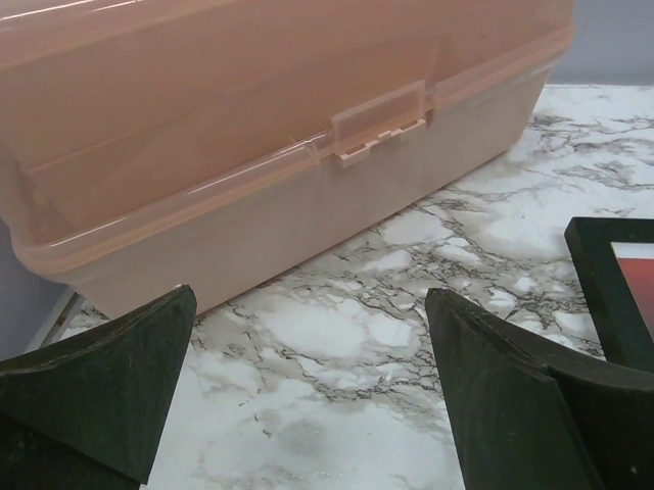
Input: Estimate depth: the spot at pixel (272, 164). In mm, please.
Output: 230 millimeters
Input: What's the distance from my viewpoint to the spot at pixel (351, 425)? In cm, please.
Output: 24.4 centimeters
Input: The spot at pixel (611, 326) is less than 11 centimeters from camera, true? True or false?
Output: false
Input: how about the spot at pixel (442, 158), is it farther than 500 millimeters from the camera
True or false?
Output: false
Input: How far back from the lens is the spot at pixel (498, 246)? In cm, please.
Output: 32.7 centimeters
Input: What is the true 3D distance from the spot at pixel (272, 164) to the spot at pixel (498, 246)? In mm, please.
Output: 202 millimeters
